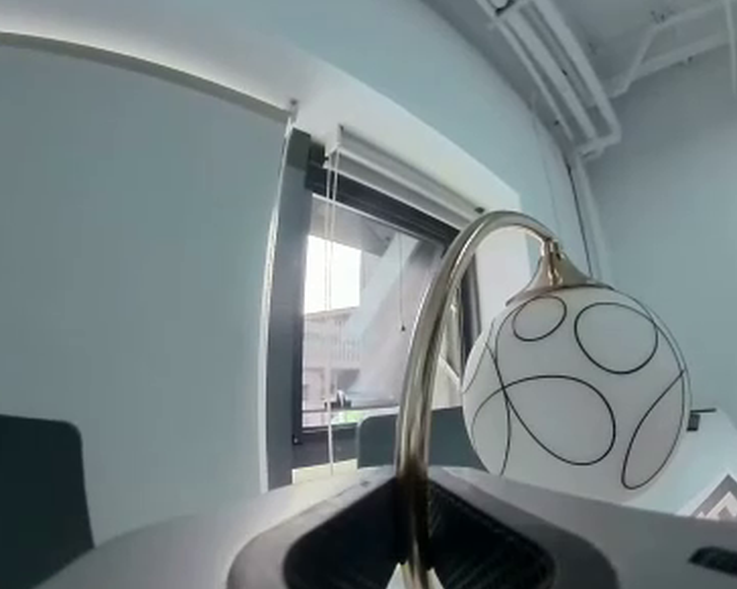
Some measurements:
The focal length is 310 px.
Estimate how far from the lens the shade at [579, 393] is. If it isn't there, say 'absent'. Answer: 109 mm
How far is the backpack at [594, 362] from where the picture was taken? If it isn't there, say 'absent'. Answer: absent
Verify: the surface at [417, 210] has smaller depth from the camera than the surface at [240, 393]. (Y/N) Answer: N
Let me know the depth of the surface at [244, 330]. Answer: 549 mm
